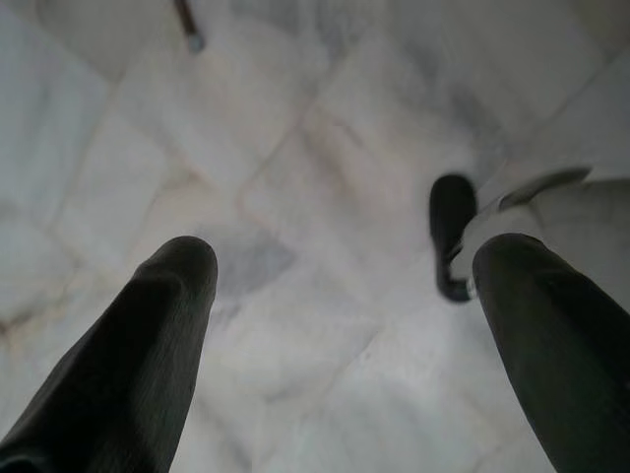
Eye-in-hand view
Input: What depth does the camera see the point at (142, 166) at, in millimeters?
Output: Roughly 632 millimeters.
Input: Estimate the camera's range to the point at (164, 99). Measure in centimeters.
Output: The depth is 61.2 centimeters.
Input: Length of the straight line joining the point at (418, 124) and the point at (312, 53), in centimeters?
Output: My estimate is 18.6 centimeters.
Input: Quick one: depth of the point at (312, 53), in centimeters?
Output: I'd say 58.2 centimeters.
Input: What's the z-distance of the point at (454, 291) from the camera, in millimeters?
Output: I'd say 581 millimeters.
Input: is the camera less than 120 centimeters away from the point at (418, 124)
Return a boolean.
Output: True
